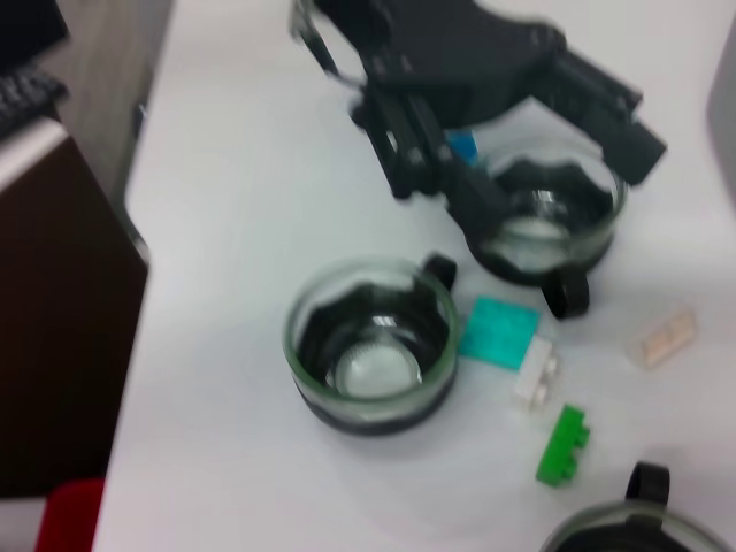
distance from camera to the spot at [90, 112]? It's about 164.7 cm away.
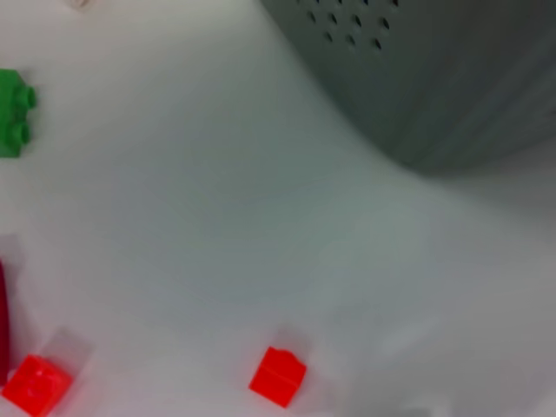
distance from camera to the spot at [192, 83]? It's about 22.9 cm away.
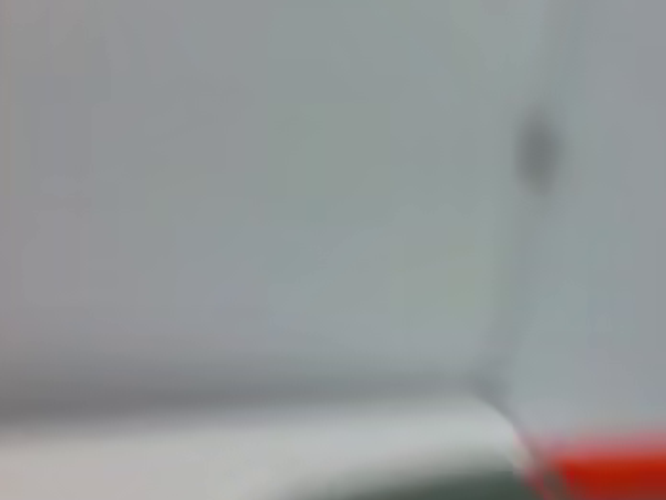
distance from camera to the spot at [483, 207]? It's about 78.0 cm away.
